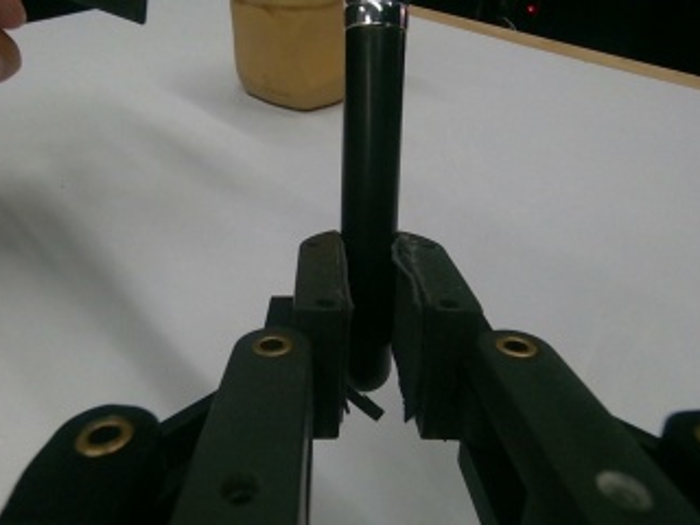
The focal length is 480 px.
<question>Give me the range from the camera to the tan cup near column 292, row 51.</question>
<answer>Maybe 27.1 centimeters.</answer>
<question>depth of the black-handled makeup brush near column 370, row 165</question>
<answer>Roughly 8.2 centimeters from the viewpoint.</answer>
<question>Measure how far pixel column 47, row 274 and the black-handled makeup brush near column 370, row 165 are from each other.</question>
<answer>The distance is about 16.2 centimeters.</answer>
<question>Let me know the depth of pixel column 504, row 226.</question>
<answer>Roughly 21.7 centimeters.</answer>
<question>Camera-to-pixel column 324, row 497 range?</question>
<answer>About 12.6 centimeters.</answer>
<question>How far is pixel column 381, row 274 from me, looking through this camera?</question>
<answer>Its depth is about 9.3 centimeters.</answer>
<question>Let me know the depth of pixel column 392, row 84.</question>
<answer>The depth is 8.0 centimeters.</answer>
